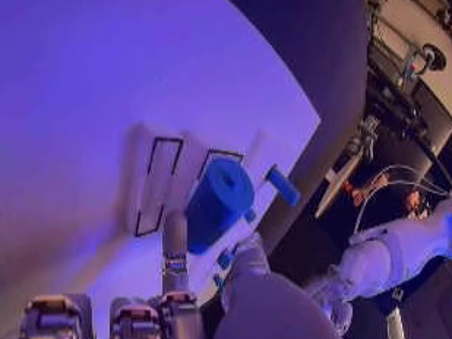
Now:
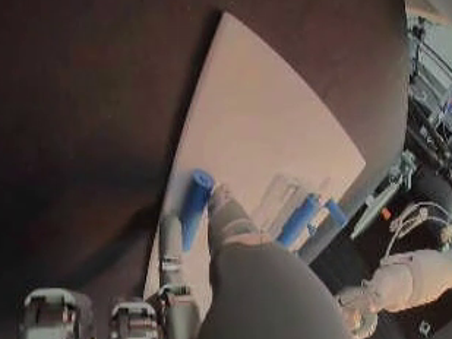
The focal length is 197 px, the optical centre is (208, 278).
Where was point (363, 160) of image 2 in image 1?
[317, 116]
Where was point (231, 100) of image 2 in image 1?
out of view
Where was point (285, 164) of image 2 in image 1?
[148, 104]
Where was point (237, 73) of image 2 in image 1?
out of view
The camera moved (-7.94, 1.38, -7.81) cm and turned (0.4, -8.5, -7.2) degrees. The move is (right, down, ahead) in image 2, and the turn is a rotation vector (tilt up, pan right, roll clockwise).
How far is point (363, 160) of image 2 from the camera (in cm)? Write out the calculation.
Same point in image 1: (317, 116)
Lens distortion: too large to triangulate
Depth by eye: about 26.6 cm
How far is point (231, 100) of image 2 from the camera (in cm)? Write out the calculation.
Same point in image 1: out of view, so can't triangulate
Depth by eye: about 9.1 cm
